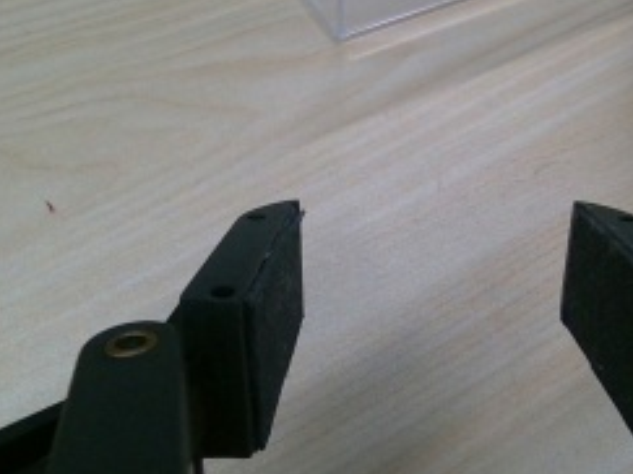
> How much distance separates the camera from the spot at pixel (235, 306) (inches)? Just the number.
3
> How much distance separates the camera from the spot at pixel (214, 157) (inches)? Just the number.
6
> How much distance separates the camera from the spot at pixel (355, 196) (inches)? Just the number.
6
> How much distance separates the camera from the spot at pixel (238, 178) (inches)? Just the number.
6
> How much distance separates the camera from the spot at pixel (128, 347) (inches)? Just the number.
3
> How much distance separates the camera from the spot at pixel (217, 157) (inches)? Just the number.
6
